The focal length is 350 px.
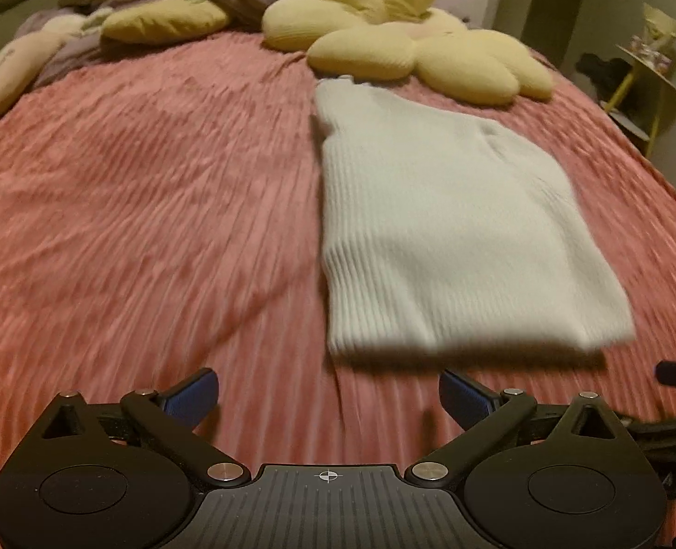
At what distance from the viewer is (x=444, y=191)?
21.8cm

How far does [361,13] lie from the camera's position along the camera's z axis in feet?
1.682

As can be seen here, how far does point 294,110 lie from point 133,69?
0.391 meters

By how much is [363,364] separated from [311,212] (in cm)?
12.2

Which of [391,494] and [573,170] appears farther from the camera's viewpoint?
[573,170]

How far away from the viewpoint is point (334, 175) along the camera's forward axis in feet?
0.706

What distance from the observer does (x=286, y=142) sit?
31.2cm

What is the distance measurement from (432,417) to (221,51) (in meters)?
0.640

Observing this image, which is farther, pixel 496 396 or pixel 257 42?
pixel 257 42

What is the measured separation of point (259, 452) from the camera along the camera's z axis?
148mm

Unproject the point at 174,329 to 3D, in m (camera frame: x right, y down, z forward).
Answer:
(-0.092, 0.031, 0.179)

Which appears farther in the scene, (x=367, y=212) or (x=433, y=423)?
(x=367, y=212)

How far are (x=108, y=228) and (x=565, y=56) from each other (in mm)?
3494

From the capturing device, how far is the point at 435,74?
0.412 metres

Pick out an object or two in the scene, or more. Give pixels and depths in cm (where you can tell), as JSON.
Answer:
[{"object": "smaller yellow pillow", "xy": [163, 20], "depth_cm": 49.3}, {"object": "pink ribbed bedspread", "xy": [139, 203], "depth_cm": 26.2}, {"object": "white ribbed knit sweater", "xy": [446, 222], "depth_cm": 19.4}, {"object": "yellow-legged side table", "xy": [620, 91]}, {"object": "yellow flower-shaped cushion", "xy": [424, 55], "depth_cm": 42.3}]

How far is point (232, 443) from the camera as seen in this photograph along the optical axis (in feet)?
0.488

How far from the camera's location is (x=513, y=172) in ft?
0.857

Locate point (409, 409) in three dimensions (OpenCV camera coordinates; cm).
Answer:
(3.7, 6.8, 16.5)
